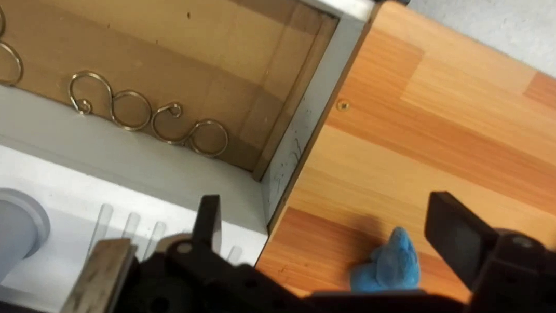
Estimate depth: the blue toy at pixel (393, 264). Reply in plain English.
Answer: It's roughly 241 mm from the lens.
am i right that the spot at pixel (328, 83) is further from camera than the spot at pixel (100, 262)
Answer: Yep.
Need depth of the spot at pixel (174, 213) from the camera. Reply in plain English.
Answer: Maybe 262 mm.
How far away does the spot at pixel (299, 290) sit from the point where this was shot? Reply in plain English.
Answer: The camera is 291 mm from the spot at pixel (299, 290).
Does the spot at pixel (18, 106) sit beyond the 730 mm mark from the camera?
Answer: Nope.
